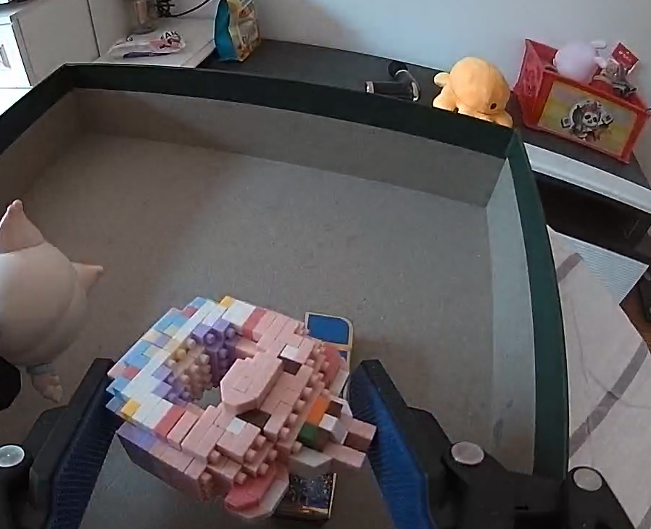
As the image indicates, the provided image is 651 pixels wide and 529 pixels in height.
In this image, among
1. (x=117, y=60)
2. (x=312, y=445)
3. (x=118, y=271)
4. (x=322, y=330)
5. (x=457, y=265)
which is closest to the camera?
(x=312, y=445)

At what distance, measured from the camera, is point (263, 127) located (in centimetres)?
24.7

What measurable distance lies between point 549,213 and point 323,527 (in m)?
0.982

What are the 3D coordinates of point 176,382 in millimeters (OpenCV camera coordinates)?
(-33, 27, 95)

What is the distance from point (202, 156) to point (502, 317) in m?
0.191

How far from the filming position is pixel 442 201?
25.5 centimetres

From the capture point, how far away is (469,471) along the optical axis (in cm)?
7.5

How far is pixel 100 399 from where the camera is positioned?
88mm

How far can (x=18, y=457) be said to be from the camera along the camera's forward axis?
0.063 m

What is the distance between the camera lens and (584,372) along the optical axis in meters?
0.190

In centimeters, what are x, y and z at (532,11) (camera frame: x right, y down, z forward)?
(57.8, -63.9, 94.5)

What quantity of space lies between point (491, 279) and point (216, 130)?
0.580ft

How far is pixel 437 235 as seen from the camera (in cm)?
23.7

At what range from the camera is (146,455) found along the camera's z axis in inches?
3.33

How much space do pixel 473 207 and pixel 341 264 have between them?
0.096m

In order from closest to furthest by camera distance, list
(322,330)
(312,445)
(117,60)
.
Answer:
(312,445) < (322,330) < (117,60)

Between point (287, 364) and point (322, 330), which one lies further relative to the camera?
point (322, 330)

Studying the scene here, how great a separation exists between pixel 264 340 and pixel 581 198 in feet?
3.550

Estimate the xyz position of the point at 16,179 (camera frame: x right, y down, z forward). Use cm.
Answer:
(-17.7, -5.0, 21.1)

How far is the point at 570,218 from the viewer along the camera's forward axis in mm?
943

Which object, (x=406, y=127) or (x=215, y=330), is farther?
(x=406, y=127)

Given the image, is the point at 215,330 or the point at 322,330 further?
the point at 322,330
